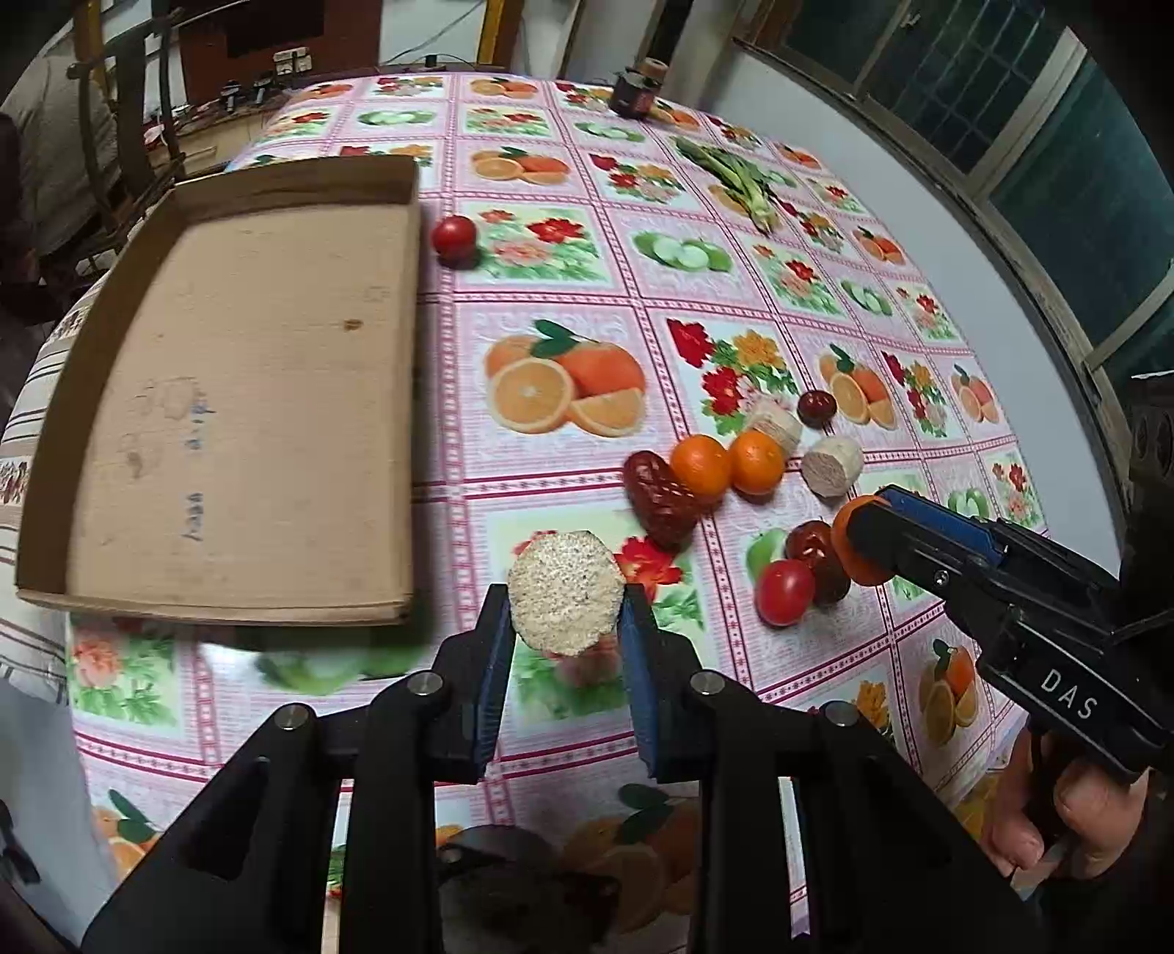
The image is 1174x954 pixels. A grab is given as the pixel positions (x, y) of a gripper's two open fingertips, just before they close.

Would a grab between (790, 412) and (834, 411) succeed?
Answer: Yes

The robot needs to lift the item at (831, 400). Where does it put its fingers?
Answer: [[806, 387], [820, 437]]

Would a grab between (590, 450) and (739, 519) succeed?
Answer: Yes

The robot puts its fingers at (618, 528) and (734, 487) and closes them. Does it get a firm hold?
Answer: Yes

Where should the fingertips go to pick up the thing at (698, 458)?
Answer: [[649, 437], [701, 557]]

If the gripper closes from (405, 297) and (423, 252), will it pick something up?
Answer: No

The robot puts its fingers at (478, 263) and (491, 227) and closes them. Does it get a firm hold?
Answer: No

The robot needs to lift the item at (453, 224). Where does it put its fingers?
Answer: [[415, 249], [491, 249]]

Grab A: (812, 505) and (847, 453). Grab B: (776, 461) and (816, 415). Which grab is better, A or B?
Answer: A

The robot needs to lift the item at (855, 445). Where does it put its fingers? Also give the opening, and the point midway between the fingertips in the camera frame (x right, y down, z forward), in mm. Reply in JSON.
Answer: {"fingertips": [[803, 432], [848, 509]], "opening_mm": 57, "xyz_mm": [163, -7, 249]}

